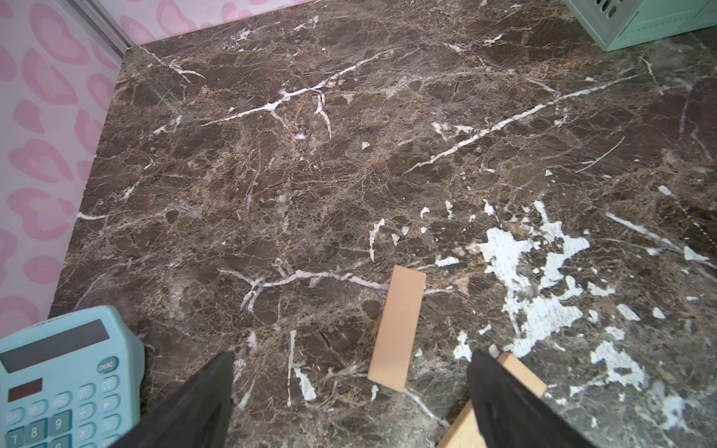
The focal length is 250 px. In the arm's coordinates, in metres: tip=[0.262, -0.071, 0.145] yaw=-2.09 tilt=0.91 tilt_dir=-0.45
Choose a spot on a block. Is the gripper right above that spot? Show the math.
Block: at (392, 347)
Going straight down, the gripper lands at: (363, 356)
Gap right in the image: about 0.024 m
Gap up in the image: about 0.007 m
Image right, in the arm's axes = (cos(yaw), sin(yaw)) = (cos(-2.09), sin(-2.09)) = (-0.496, -0.868)
Image up, in the arm's axes = (-sin(yaw), cos(yaw)) = (0.868, -0.496)
Move = gap right * image right + gap up * image up = 0.024 * (-0.496, -0.868) + 0.007 * (0.868, -0.496) = (-0.006, -0.024) m
Target = tip + move = (0.262, -0.071) + (-0.006, -0.024) = (0.256, -0.095) m
Length of the move = sqrt((-0.006)^2 + (-0.024)^2) = 0.025 m
Lined up (within 0.02 m)? 0.025 >= 0.02, so no
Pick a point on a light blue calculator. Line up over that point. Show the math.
Light blue calculator: at (71, 361)
Going straight down, the gripper lands at: (363, 356)
Gap right in the image: about -0.247 m
Gap up in the image: about -0.003 m
Image right, in the arm's axes = (cos(yaw), sin(yaw)) = (cos(-2.09), sin(-2.09)) = (-0.496, -0.868)
Image up, in the arm's axes = (-sin(yaw), cos(yaw)) = (0.868, -0.496)
Move = gap right * image right + gap up * image up = -0.247 * (-0.496, -0.868) + (-0.003) * (0.868, -0.496) = (0.120, 0.216) m
Target = tip + move = (0.262, -0.071) + (0.120, 0.216) = (0.382, 0.145) m
Length of the move = sqrt(0.120^2 + 0.216^2) = 0.247 m
Lined up already (within 0.02 m)? 0.247 >= 0.02, so no
